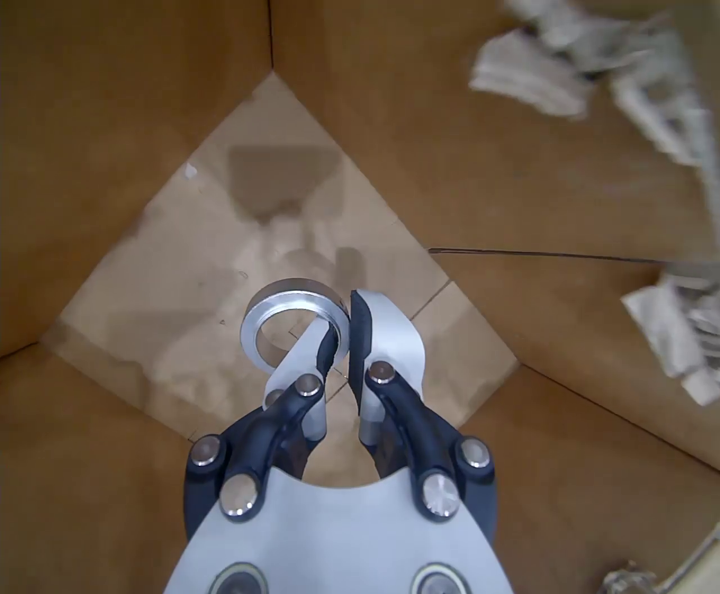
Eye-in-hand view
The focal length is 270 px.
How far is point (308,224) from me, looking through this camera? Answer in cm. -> 17.9 cm
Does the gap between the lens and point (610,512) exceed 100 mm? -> Yes
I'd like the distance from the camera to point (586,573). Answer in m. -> 0.126 m
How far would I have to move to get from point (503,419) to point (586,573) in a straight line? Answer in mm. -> 100 mm
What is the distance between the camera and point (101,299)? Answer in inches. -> 6.2 in
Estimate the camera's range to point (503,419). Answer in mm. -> 216 mm
